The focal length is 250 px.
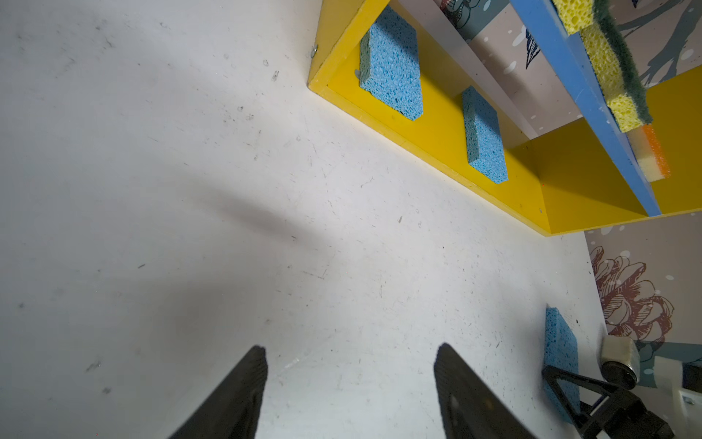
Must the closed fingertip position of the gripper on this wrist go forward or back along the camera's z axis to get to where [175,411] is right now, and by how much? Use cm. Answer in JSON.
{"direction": "forward", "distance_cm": 2.1}

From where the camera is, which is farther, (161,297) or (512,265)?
(512,265)

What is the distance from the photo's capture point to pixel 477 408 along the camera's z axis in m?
0.07

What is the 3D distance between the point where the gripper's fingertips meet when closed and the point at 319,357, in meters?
0.08

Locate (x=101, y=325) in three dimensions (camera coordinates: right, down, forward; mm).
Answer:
(-109, 46, 108)

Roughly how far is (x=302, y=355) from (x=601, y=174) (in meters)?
0.55

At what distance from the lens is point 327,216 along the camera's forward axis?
191 millimetres

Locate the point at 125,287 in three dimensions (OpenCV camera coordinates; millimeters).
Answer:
(-105, 32, 115)

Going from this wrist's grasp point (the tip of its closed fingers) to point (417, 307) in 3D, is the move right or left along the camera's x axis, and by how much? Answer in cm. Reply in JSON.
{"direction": "right", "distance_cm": 6.2}

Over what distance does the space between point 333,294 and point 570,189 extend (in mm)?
507

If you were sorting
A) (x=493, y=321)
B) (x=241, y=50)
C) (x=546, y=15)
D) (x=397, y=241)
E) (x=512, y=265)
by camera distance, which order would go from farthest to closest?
(x=512, y=265), (x=493, y=321), (x=397, y=241), (x=241, y=50), (x=546, y=15)

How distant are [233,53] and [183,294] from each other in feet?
0.51

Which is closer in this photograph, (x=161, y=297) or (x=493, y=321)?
(x=161, y=297)

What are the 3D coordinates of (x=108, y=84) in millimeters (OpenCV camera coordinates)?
(-128, -64, 131)

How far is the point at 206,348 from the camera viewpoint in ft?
0.42

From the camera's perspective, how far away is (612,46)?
0.807 ft

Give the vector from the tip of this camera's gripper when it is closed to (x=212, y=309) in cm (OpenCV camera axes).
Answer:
(-7.3, -0.3, 3.9)

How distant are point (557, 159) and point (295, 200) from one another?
0.54 meters

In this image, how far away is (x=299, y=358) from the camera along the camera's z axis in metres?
0.15

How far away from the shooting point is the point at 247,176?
6.39 inches

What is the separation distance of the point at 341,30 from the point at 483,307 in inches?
11.73

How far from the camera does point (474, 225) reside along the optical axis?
323 mm

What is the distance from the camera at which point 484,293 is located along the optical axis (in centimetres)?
29.6

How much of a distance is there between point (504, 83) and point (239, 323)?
0.70m

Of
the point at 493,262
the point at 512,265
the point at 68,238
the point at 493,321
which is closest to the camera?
the point at 68,238

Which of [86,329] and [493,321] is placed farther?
[493,321]

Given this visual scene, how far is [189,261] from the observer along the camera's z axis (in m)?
0.13
